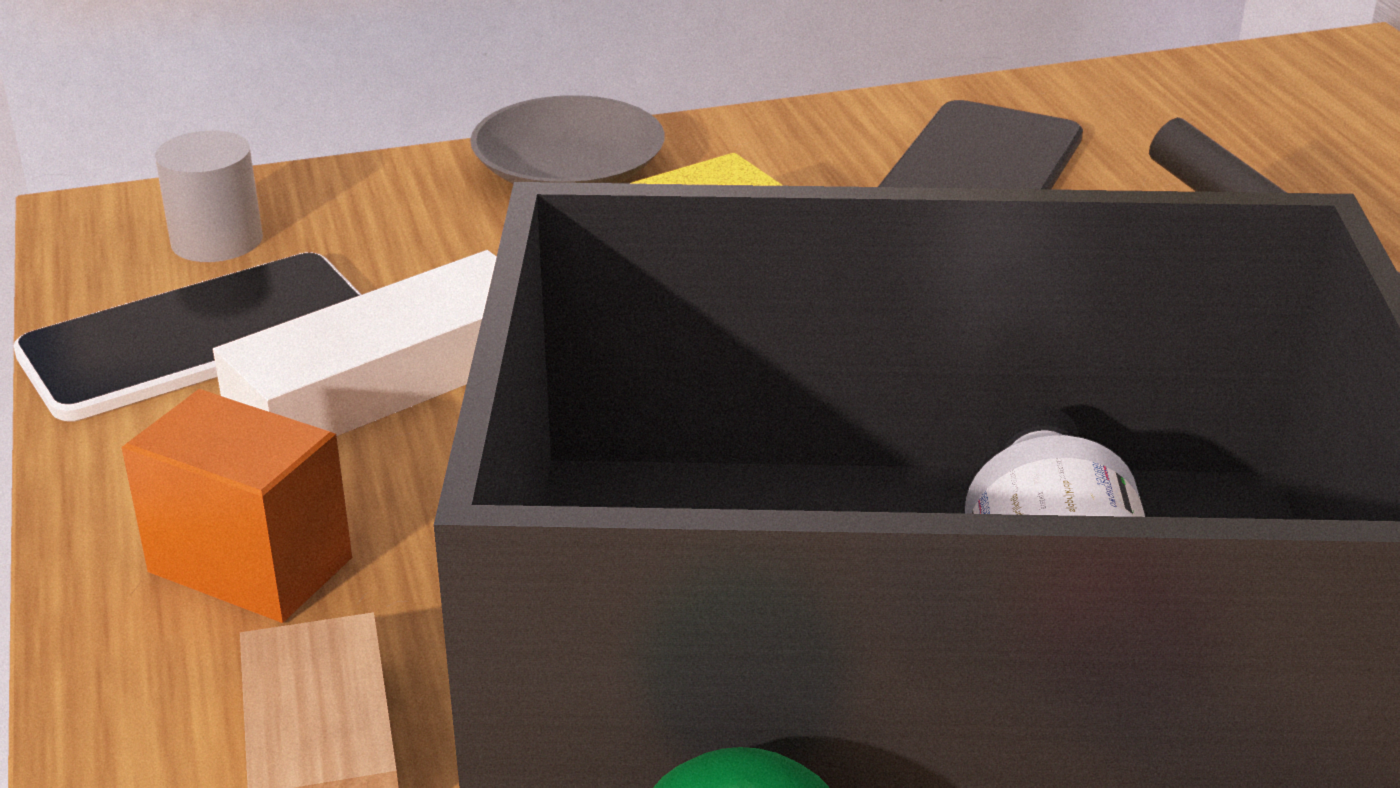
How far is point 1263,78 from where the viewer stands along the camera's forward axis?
1.034m

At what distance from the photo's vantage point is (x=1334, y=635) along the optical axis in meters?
0.519

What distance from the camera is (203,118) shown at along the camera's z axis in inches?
43.59

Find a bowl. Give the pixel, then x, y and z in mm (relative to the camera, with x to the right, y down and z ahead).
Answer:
[567, 140], at (-68, -130, 959)

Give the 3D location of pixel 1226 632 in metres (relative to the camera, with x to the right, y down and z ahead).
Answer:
(0.147, 0.066, 0.520)

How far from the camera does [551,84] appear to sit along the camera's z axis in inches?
45.68

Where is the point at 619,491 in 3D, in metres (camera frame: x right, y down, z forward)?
(-0.031, 0.037, 0.713)

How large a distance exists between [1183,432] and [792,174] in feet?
0.954

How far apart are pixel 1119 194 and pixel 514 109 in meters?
0.388

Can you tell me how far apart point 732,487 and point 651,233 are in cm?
10.7

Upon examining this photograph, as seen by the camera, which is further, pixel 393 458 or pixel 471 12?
pixel 471 12

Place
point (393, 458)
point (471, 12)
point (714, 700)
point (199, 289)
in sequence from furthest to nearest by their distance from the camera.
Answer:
point (471, 12) > point (199, 289) > point (393, 458) > point (714, 700)

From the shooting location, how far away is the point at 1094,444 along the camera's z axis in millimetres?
639

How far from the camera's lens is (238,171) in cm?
84.8

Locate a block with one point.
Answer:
[239, 503]

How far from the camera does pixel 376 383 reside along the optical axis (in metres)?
0.748

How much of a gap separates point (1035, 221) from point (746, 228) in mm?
103

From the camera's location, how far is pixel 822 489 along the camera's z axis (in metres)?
0.714

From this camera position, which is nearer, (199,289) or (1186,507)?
(1186,507)
